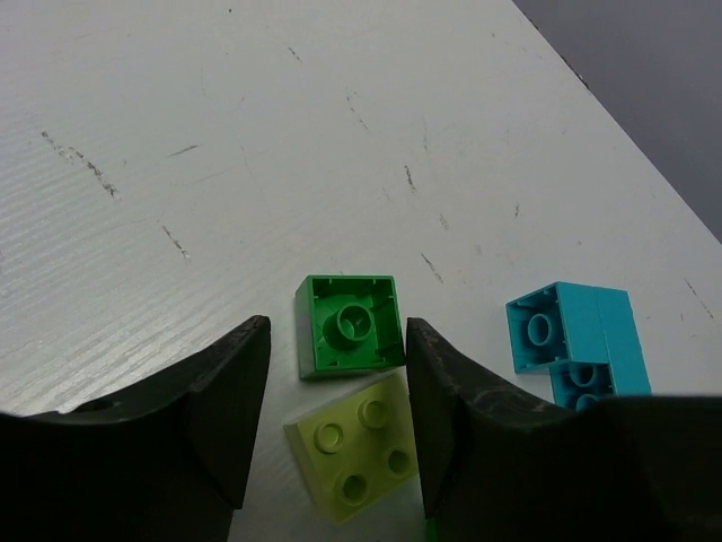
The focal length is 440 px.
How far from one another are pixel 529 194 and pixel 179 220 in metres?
0.17

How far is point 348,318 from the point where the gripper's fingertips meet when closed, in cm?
0.5

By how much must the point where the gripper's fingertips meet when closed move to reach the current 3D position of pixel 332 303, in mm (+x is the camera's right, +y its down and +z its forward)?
(-2, -7, 3)

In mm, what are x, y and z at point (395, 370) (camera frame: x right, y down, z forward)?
(16, 36, 166)

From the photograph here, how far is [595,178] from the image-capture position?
0.832ft

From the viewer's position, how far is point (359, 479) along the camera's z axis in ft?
0.44

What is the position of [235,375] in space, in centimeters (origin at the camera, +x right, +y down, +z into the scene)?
(-2.8, 2.3, 10.4)

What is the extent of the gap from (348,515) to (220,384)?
6.4 cm

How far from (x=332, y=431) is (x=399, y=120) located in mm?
150

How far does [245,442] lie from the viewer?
0.376 ft

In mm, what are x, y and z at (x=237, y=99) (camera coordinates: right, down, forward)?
(-49, -74, 187)

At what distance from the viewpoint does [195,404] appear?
0.08m

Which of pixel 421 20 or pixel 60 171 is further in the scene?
pixel 421 20

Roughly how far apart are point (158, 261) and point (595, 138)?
0.840 feet

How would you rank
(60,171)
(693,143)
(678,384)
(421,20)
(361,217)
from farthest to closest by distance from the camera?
(693,143)
(421,20)
(678,384)
(361,217)
(60,171)

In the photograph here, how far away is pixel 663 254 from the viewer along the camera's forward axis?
0.828 ft

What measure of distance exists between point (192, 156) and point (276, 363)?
0.282 feet

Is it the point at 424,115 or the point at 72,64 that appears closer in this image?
the point at 72,64

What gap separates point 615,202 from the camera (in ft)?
0.83

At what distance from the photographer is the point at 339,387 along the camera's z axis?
16.0 centimetres

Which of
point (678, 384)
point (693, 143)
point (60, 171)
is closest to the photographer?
point (60, 171)

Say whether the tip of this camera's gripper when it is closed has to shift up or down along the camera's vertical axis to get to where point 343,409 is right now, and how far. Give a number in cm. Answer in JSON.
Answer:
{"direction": "down", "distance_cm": 2.5}

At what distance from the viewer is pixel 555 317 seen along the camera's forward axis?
176 mm

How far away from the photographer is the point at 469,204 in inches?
8.36

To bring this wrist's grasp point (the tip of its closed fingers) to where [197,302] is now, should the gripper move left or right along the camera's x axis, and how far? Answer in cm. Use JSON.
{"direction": "left", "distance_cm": 4.8}

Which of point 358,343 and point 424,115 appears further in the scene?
point 424,115

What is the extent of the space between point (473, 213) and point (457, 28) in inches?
4.86
